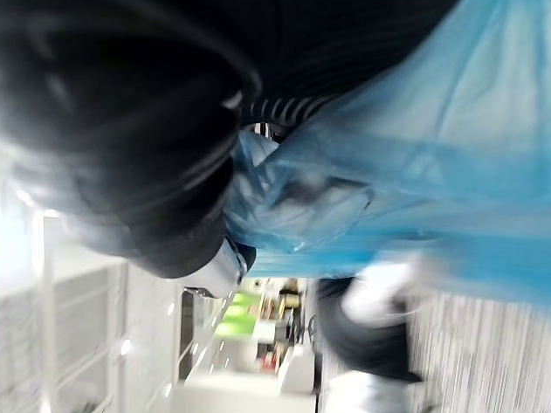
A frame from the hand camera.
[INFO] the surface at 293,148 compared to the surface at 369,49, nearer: the surface at 369,49
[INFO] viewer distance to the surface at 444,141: 93 millimeters
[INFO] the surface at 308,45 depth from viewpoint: 63 millimeters
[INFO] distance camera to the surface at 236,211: 106 millimeters
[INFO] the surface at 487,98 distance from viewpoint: 86 millimeters
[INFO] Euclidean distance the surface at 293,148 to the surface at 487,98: 63 millimeters
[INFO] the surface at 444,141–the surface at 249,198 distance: 71 millimeters
